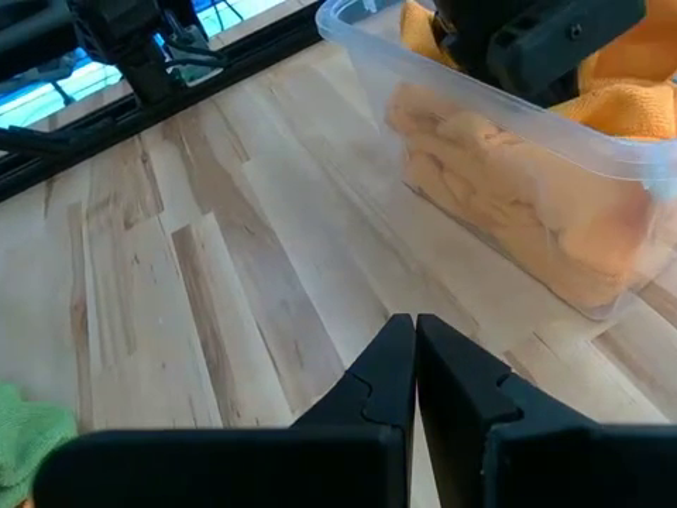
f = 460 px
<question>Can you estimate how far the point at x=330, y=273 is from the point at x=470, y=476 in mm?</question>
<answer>295</answer>
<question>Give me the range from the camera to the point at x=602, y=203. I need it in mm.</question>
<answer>212</answer>
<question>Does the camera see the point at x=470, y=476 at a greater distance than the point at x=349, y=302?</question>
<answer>no</answer>
